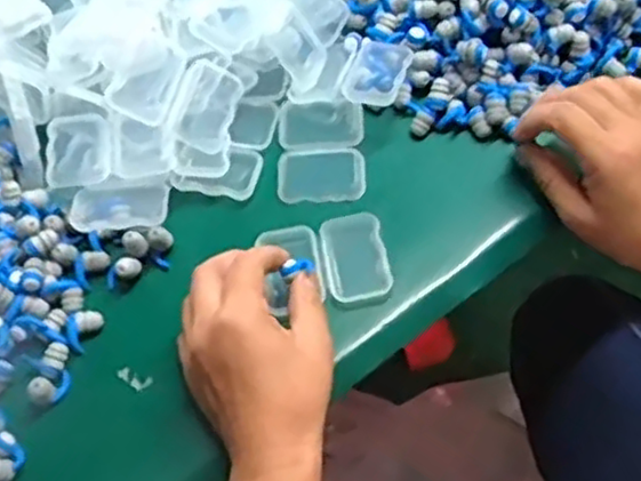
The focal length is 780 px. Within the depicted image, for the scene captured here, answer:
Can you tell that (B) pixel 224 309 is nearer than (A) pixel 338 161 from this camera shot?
Yes

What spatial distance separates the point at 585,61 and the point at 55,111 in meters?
0.345

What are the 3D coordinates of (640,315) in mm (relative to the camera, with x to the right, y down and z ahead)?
(272, 64, 649)

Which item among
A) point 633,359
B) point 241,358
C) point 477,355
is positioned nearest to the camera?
point 241,358

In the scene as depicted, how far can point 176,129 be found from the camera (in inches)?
19.32

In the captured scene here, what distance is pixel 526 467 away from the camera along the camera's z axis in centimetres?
69.1

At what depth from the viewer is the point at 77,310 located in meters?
0.468

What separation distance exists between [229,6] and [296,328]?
24.0 cm

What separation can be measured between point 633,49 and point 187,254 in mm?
321

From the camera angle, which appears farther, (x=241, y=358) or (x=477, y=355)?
(x=477, y=355)

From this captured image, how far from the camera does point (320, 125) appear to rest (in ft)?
1.747

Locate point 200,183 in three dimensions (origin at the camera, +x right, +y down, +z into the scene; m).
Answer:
(-0.075, -0.036, 0.496)

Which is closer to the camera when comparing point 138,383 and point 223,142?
point 138,383

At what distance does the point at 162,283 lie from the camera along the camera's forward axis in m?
0.482

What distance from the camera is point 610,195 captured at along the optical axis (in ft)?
1.415

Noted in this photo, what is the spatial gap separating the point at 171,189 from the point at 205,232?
3.4 centimetres

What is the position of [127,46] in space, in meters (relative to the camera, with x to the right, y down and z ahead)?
(-0.118, -0.118, 0.485)

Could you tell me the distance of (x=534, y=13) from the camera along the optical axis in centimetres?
49.8

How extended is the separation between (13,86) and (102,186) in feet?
0.261

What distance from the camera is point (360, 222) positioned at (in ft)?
1.557

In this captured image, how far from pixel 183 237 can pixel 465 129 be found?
19.5 centimetres

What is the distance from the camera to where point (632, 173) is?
42.1 cm

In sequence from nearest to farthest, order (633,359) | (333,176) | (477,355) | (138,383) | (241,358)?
(241,358) < (138,383) < (333,176) < (633,359) < (477,355)
